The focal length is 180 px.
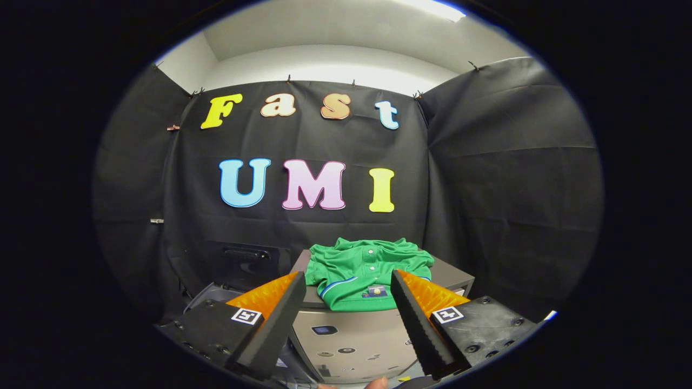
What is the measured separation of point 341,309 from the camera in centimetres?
23.4

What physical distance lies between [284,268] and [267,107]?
112.0cm

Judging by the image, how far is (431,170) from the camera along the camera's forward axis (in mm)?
1103

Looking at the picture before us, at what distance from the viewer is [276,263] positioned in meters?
0.54

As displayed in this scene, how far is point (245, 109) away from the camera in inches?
35.27

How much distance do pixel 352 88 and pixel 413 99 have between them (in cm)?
52.1

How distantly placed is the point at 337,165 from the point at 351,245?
2.279ft

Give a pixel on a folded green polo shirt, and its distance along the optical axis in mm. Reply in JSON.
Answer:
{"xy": [367, 264], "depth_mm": 371}

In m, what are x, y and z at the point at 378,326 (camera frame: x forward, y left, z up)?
(0.257, -0.053, -0.275)

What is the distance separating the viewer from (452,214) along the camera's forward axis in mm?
934

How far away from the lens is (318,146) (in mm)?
1006

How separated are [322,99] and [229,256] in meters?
1.20

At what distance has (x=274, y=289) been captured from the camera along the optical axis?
4.04 inches

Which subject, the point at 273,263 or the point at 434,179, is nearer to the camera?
the point at 273,263

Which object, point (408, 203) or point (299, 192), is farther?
point (408, 203)

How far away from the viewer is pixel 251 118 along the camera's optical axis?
0.91 metres

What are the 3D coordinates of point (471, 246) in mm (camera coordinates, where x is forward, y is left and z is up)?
(765, -649, -274)

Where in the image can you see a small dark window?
(324, 329)

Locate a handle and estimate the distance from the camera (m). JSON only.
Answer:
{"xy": [246, 253], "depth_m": 0.516}

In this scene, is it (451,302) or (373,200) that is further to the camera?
(373,200)
